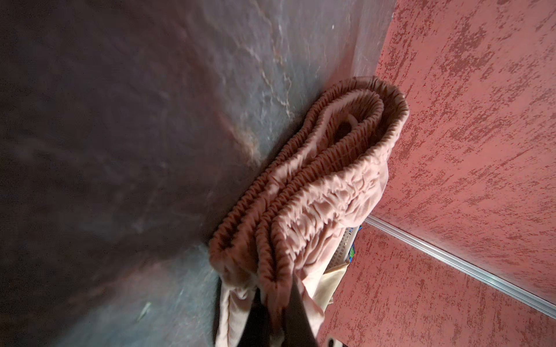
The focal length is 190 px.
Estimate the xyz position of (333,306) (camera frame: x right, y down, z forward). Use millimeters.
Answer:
(247, 536, 834)

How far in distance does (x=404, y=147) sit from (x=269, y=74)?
523 mm

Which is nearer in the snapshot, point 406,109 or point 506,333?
point 406,109

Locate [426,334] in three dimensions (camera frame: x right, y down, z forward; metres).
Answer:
(0.580, 0.583, 0.748)

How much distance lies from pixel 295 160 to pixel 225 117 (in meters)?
0.053

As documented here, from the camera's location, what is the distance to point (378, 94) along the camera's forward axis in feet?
0.428

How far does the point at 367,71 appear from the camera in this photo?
271 mm

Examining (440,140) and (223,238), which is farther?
(440,140)

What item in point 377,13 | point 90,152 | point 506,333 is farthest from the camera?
point 506,333

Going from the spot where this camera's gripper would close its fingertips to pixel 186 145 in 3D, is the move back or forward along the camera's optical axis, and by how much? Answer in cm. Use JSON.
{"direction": "back", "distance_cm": 3.9}

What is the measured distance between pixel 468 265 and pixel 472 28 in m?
0.906

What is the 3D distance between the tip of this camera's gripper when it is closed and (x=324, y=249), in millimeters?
47

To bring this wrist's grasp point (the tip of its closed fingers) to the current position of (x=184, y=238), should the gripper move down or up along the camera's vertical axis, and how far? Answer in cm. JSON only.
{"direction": "up", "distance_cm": 2.8}

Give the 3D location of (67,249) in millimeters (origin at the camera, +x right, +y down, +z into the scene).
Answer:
(-42, 15, 40)

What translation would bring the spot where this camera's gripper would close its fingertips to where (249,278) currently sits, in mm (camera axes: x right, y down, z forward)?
(-10, -9, -12)

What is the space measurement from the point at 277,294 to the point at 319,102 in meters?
0.109

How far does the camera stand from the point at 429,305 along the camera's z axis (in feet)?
2.570

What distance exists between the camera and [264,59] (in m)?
0.070

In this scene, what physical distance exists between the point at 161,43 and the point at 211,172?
1.51 inches

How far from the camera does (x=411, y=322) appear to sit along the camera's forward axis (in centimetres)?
77.1

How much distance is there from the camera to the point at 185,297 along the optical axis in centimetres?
8.7

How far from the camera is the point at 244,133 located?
0.077 m

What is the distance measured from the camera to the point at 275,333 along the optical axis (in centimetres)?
6.5

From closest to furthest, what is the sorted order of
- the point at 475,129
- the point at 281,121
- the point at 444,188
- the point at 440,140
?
the point at 281,121, the point at 475,129, the point at 440,140, the point at 444,188

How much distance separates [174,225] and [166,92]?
39mm

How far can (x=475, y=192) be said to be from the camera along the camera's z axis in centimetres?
47.4

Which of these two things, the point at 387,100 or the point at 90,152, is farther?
the point at 387,100
